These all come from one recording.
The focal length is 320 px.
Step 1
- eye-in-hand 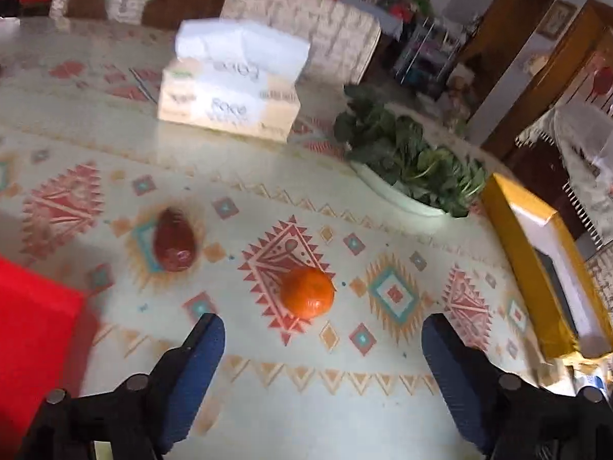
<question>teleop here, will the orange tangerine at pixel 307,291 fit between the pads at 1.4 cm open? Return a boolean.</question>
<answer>False</answer>
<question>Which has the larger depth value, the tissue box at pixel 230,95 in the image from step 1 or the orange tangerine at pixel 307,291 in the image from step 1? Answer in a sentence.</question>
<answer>My answer is the tissue box.</answer>
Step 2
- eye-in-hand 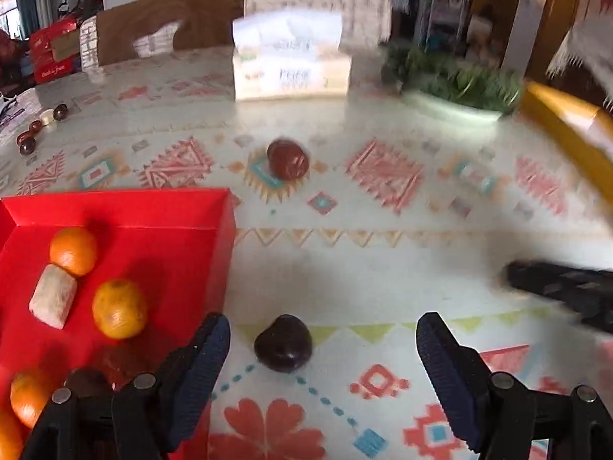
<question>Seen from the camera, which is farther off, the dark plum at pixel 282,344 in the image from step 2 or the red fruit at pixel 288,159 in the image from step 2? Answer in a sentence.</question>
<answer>It would be the red fruit.</answer>
